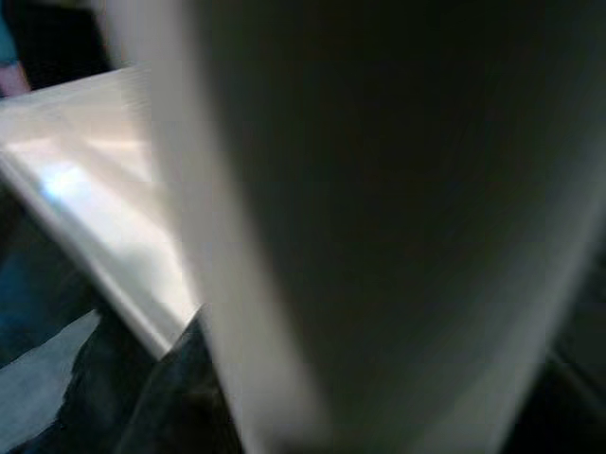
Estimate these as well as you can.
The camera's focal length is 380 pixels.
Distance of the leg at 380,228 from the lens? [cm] 5.0 centimeters
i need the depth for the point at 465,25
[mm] 44 millimeters
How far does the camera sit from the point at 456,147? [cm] 4.9 centimeters
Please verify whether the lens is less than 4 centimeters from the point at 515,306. no
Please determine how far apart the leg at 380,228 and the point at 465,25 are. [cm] 2.6 centimeters
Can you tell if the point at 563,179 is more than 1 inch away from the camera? yes
